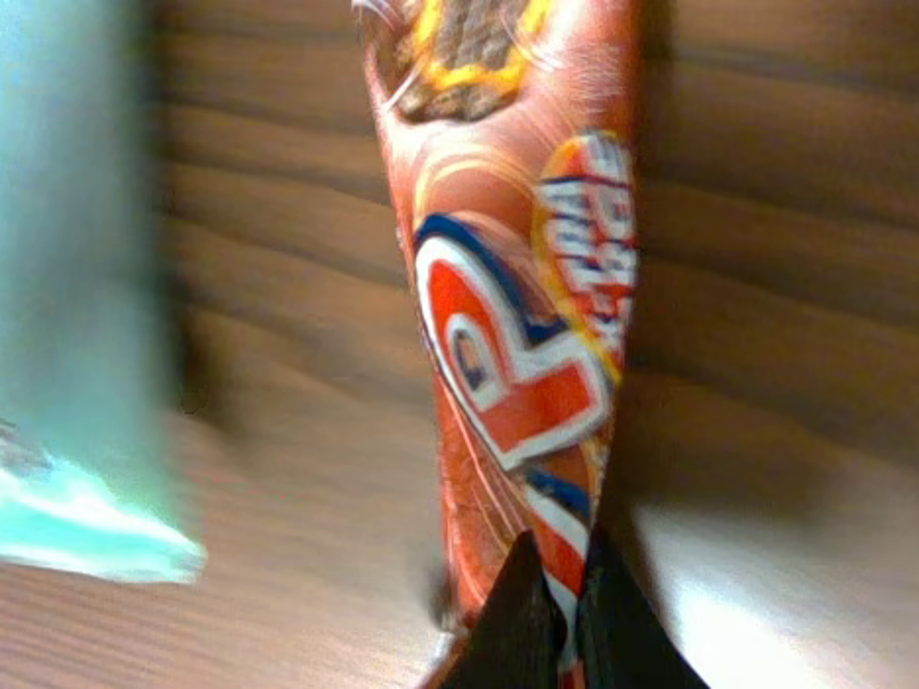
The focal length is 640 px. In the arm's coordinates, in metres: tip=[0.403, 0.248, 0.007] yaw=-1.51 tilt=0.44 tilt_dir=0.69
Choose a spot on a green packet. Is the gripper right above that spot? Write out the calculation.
Green packet: pixel (54, 493)
Spot straight below the gripper: (570, 547)
Offset right in the picture ≈ -0.071 m
Offset up in the picture ≈ 0.013 m
Picture right, in the arm's axes = (cos(yaw), sin(yaw)) = (cos(-1.51), sin(-1.51)) = (0.061, -0.998)
Picture up, in the arm's axes = (-sin(yaw), cos(yaw)) = (0.998, 0.061)
Move = offset right · picture right + offset up · picture up = -0.071 · (0.061, -0.998) + 0.013 · (0.998, 0.061) = (0.009, 0.072) m
New position = tip + move = (0.403, 0.248) + (0.009, 0.072) = (0.412, 0.320) m
Distance to move = √(0.009² + 0.072²) = 0.073 m
Lined up (within 0.02 m)? 0.073 ≥ 0.02, so no
